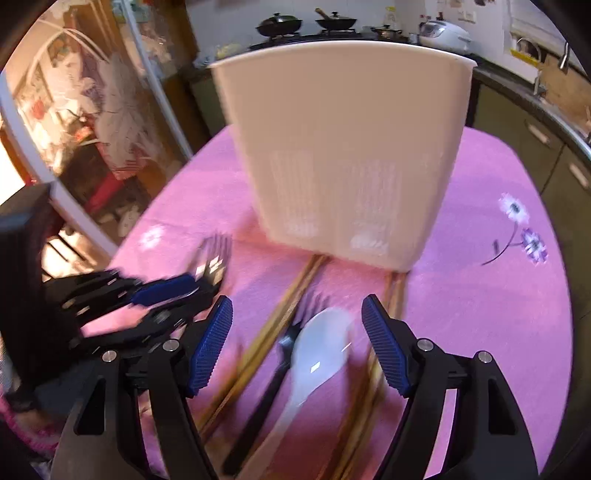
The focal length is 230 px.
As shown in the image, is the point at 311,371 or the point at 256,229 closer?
the point at 311,371

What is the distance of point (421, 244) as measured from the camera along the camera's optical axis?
0.452 ft

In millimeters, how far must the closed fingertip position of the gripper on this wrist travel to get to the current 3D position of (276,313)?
51

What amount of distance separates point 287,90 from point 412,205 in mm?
92

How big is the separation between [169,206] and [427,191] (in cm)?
31.0

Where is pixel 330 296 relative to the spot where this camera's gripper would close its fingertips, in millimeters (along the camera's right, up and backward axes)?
(28, -5, -47)

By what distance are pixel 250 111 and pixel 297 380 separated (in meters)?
0.17

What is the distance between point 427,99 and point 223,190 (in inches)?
10.21

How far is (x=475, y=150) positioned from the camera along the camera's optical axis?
25.7cm

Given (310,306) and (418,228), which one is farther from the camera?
(310,306)

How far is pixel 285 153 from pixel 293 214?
0.05m

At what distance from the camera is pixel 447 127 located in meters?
0.08

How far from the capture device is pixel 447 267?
0.17 m

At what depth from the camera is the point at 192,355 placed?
71 mm

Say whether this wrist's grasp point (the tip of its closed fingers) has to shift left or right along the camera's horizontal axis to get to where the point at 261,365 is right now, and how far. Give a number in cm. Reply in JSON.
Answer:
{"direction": "left", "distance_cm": 2.5}

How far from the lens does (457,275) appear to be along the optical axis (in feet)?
0.53

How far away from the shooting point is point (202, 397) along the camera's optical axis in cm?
14.0

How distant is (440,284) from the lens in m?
0.16

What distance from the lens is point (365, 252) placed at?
16.7cm

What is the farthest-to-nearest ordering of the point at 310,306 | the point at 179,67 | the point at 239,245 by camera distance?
the point at 179,67 → the point at 239,245 → the point at 310,306

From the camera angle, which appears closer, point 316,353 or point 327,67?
point 327,67

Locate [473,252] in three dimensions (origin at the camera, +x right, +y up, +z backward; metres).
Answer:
(0.173, -0.008, -0.168)

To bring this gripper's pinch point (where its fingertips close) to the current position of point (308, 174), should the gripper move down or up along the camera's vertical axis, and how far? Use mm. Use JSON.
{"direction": "up", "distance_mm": 79}

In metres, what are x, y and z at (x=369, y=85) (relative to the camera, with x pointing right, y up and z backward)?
(0.033, 0.069, -0.077)

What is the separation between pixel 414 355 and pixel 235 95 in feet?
0.49

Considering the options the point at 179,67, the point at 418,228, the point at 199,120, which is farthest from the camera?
the point at 199,120

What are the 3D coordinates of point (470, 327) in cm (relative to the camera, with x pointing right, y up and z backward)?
(14.1, -6.7, -13.2)
